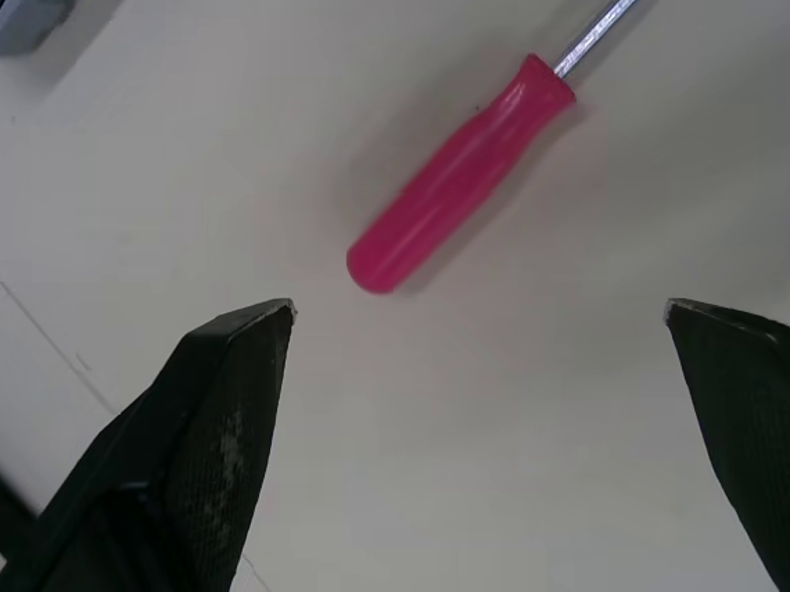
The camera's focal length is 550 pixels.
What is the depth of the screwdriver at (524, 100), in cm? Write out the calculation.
Actual span: about 1.6 cm
Edges: (507, 84), (548, 122)
Span in the image = sqrt((548 - 507)^2 + (122 - 84)^2) = 56 px
Depth = focal length * actual span / span in the image = 550 * 1.6 / 56 = 15.7 cm
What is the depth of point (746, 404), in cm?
7.7
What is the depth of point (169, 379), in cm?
6.6
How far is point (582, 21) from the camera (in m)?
0.147
